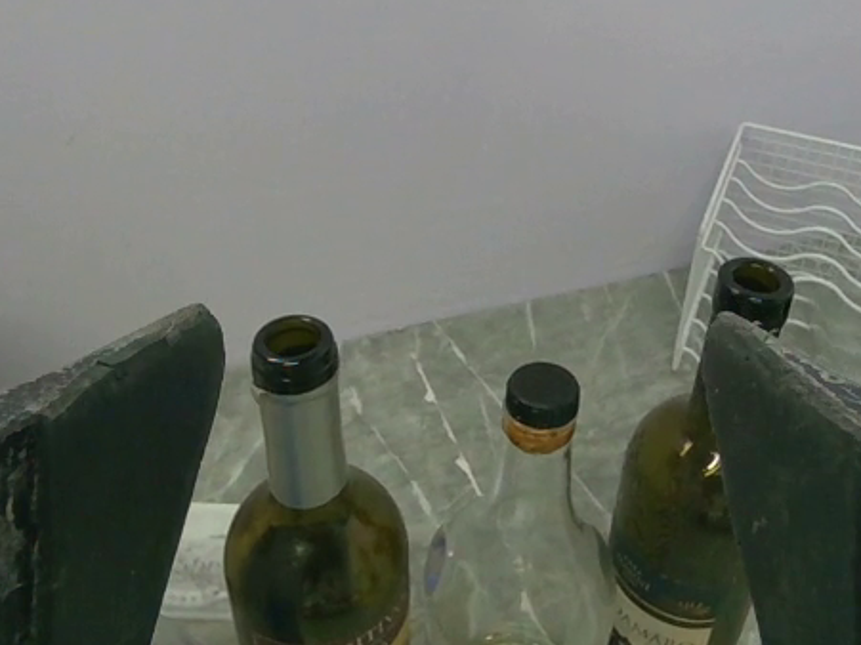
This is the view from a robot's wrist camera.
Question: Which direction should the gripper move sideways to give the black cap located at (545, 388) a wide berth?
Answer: Left

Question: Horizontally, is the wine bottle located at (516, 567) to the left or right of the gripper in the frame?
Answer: Right

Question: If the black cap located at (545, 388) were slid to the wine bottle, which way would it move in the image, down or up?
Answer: Down

